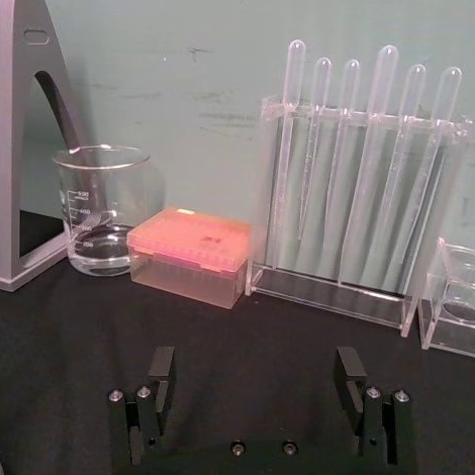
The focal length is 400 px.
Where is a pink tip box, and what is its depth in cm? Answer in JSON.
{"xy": [186, 253], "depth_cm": 37.0}
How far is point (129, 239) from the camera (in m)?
0.386
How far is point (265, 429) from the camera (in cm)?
25.9
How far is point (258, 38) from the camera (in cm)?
36.5
